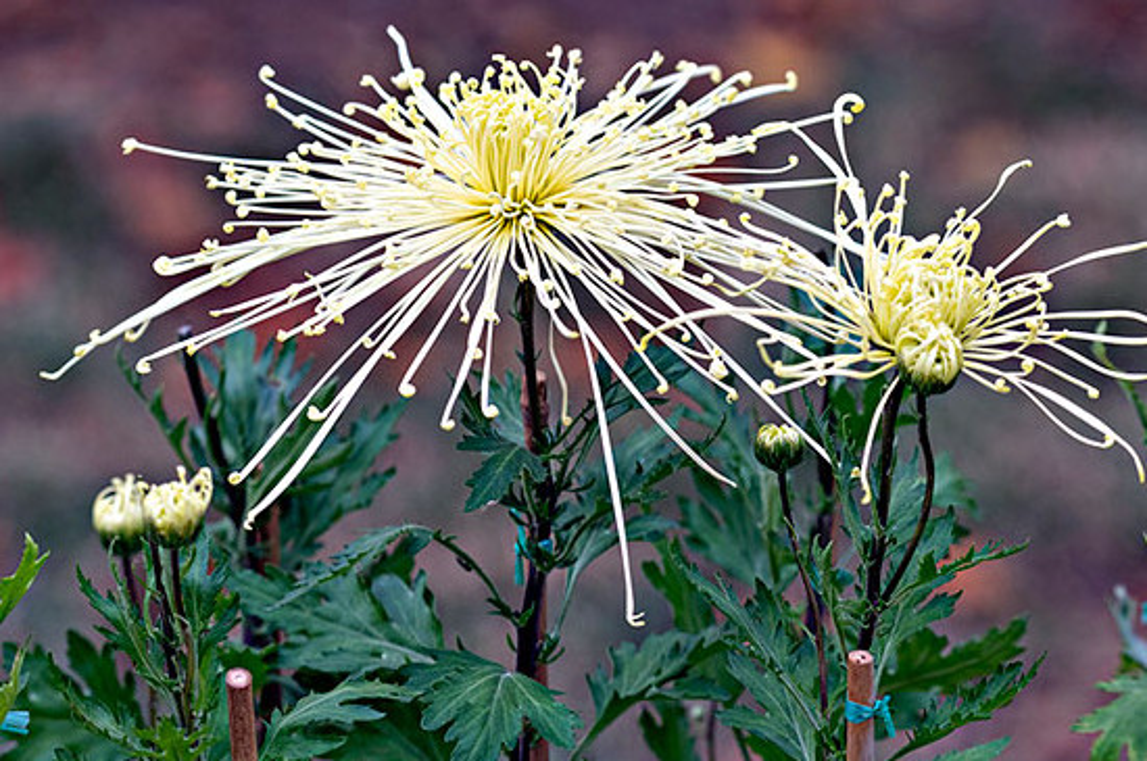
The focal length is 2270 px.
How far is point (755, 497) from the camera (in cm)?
69.4
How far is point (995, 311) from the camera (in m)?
0.541
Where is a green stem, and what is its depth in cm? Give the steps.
Pixel: (881, 513)
Edge pixels: (866, 649), (897, 378)
Apparent size = sqrt((897 - 866)^2 + (649 - 378)^2) = 273 px
Actual size ≈ 6.4 cm
Distance = focal length * actual size / apparent size = 2270 * 6.4 / 273 = 53.2 cm
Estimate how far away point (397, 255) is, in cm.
57.1
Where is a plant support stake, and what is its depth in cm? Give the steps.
Pixel: (864, 697)
Edge pixels: (860, 651), (860, 759)
Apparent size = 759 - 651 = 108 px
Actual size ≈ 2.6 cm
Distance = focal length * actual size / apparent size = 2270 * 2.6 / 108 = 54.6 cm
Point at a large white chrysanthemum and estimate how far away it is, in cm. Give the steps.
Pixel: (484, 224)
Edge pixels: (46, 374), (828, 180)
Apparent size = sqrt((828 - 46)^2 + (374 - 180)^2) = 806 px
Actual size ≈ 20.8 cm
Distance = focal length * actual size / apparent size = 2270 * 20.8 / 806 = 58.6 cm
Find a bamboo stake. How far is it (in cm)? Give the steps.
Pixel: (240, 716)
Edge pixels: (236, 670), (245, 759)
Apparent size = sqrt((245 - 236)^2 + (759 - 670)^2) = 89 px
Actual size ≈ 2.2 cm
Distance = focal length * actual size / apparent size = 2270 * 2.2 / 89 = 56.1 cm
